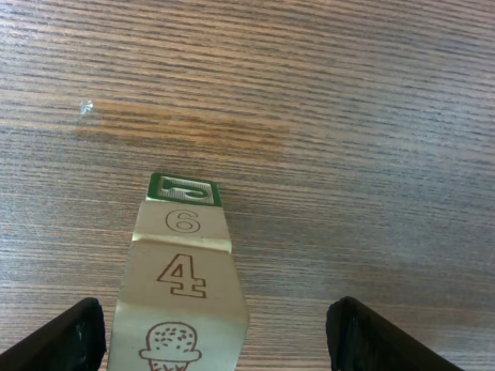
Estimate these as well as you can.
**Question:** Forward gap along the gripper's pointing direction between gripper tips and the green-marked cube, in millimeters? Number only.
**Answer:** 60

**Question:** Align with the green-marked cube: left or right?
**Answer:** left

